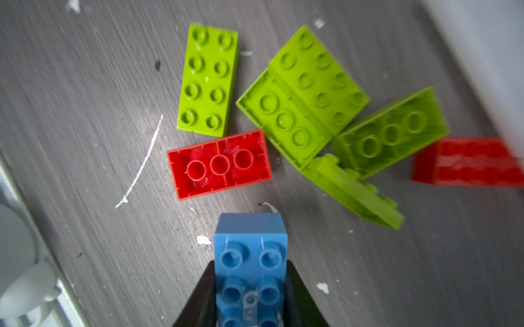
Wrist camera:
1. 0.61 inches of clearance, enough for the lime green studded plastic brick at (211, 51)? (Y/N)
N
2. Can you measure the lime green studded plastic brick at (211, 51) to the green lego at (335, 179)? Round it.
roughly 4 inches
